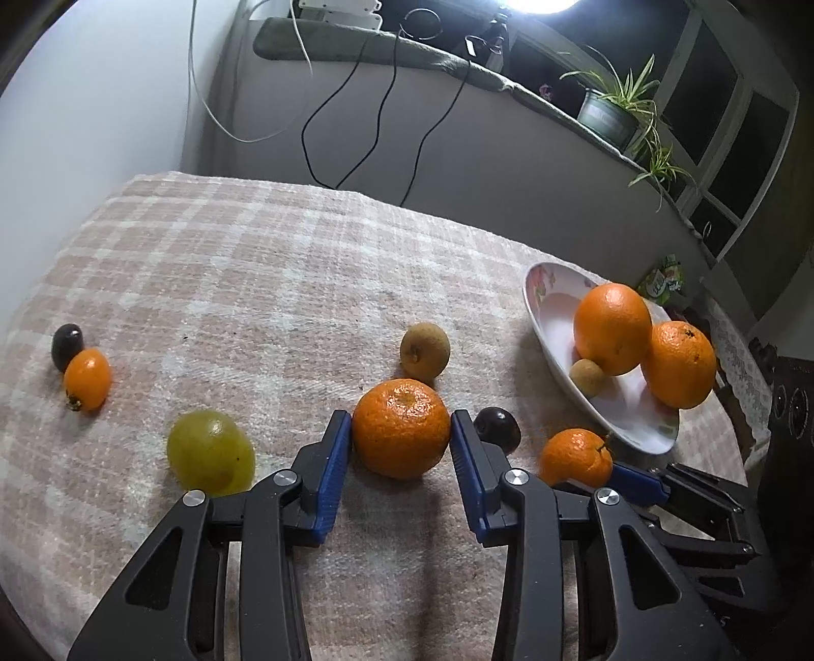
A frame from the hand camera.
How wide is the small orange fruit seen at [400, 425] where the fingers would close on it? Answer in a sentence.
My estimate is 3.6cm.
